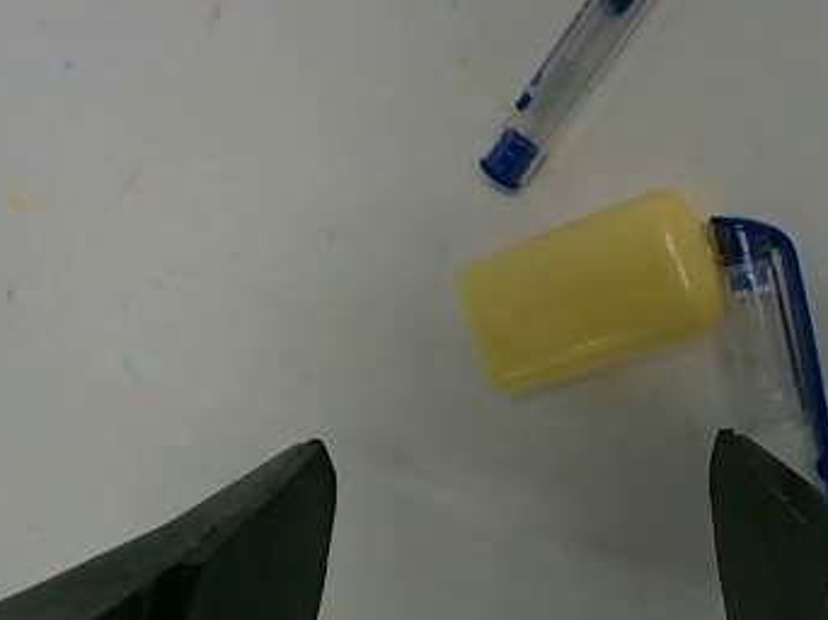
Question: Is the yellow highlighter at pixel (x=637, y=279) right of the gripper or left of it?
Answer: right

Question: How far back from the lens is the yellow highlighter at pixel (x=637, y=279)? (in millimetres) Number only.
Answer: 146

Question: Does the ray from the fingers go within 40 mm of the small blue cap at pixel (x=514, y=153)? Answer yes or no.
Answer: Yes.

Question: By how much should the gripper move forward to bring its tips level with the small blue cap at pixel (x=514, y=153)? (in millimetres) Number only.
Answer: 47

